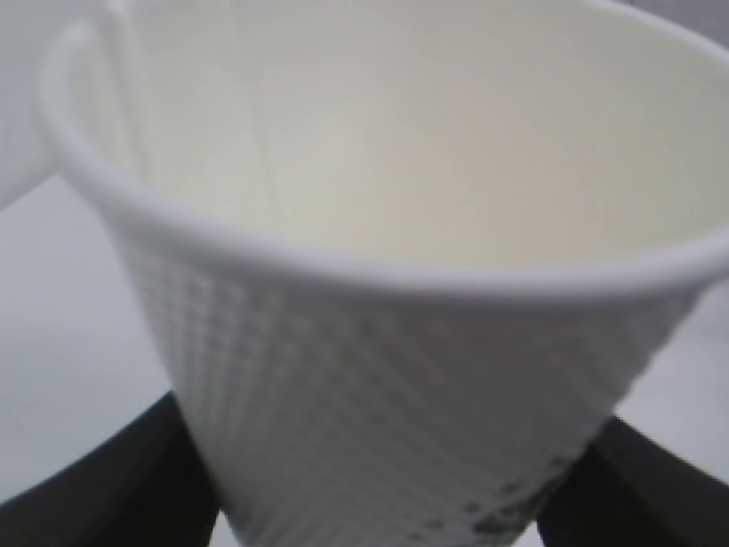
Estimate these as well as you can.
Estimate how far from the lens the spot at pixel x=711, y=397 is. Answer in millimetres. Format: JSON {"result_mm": 306}
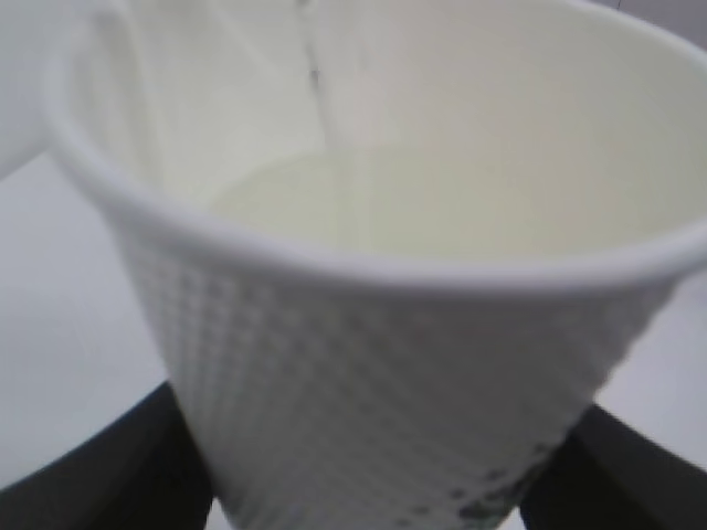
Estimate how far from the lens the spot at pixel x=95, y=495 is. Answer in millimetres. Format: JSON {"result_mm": 68}
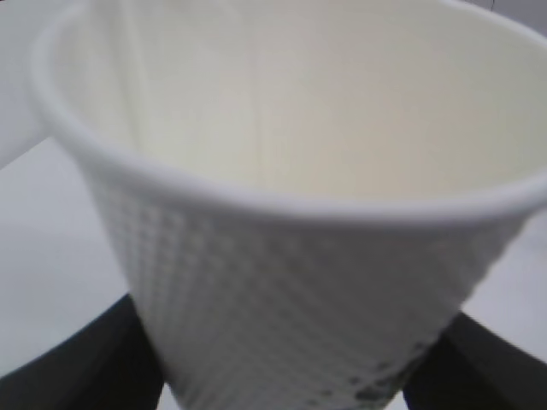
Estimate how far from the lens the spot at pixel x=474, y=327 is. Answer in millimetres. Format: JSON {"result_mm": 87}
